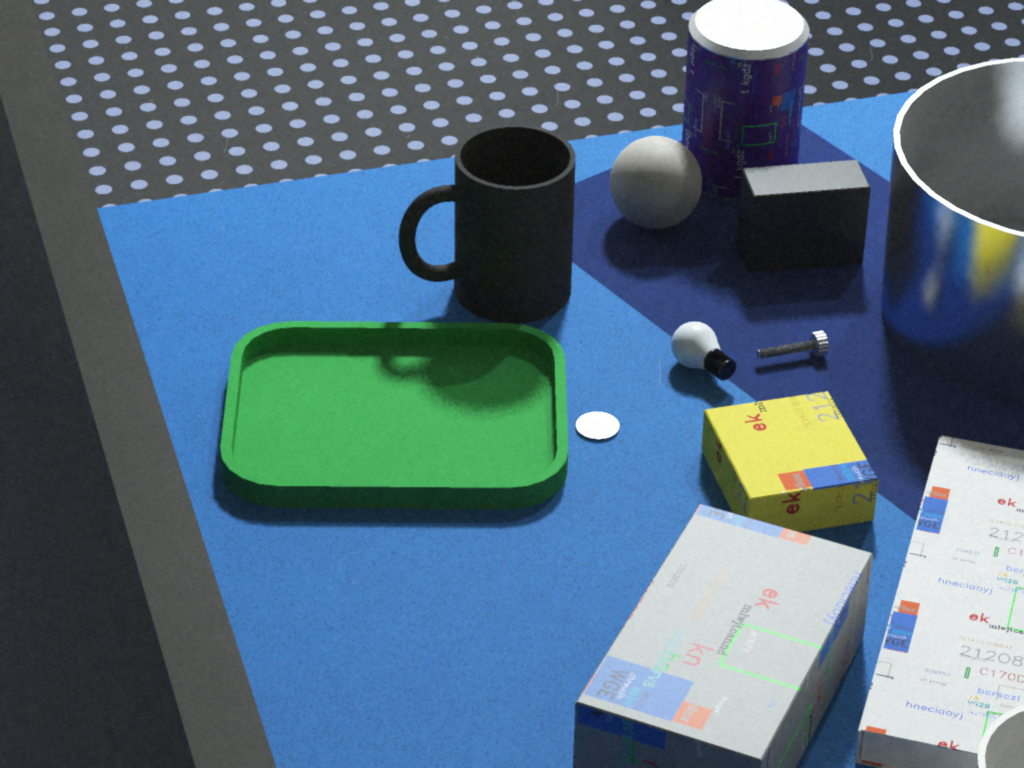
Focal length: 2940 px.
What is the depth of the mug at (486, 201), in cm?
173.3
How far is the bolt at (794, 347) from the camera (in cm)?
171.5
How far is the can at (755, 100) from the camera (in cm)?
181.9
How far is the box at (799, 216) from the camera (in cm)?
175.5
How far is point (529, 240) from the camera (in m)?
1.696
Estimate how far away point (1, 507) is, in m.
1.387
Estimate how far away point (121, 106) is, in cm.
323.3
